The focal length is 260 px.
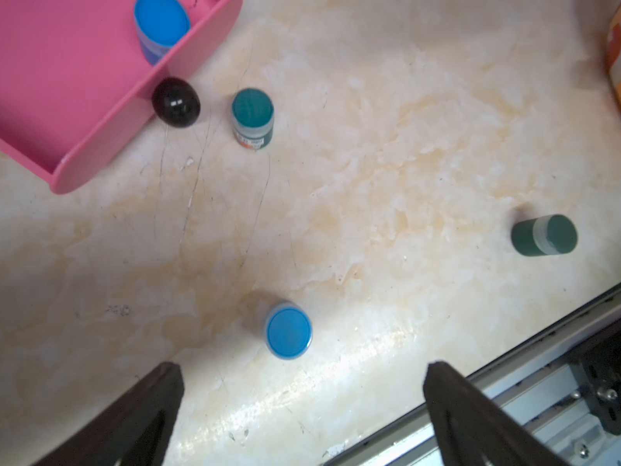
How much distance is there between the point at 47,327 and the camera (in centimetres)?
17.6

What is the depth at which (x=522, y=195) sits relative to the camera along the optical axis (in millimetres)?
274

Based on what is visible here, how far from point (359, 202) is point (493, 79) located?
0.687 ft

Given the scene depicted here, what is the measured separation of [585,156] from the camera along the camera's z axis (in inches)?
11.79

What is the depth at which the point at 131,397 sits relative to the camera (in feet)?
0.25

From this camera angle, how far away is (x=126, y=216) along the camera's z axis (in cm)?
19.7

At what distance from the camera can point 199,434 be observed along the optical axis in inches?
7.30

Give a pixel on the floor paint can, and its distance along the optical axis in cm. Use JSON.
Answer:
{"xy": [289, 332], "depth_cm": 17.6}

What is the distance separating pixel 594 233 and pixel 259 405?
0.37 metres

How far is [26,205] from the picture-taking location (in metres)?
0.18

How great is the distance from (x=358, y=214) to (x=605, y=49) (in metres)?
0.39

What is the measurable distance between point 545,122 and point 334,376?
33.6cm

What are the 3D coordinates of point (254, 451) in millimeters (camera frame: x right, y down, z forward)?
(-41, 149, 191)

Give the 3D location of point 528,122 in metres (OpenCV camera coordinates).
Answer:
(0.234, -0.112, 0.291)

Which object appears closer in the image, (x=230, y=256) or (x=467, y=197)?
(x=230, y=256)

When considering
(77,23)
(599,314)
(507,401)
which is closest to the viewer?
(77,23)

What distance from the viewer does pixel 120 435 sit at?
68mm

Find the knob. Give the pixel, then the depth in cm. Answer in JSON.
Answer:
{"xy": [176, 103], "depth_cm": 16.9}

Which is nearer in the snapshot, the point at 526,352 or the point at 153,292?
the point at 153,292
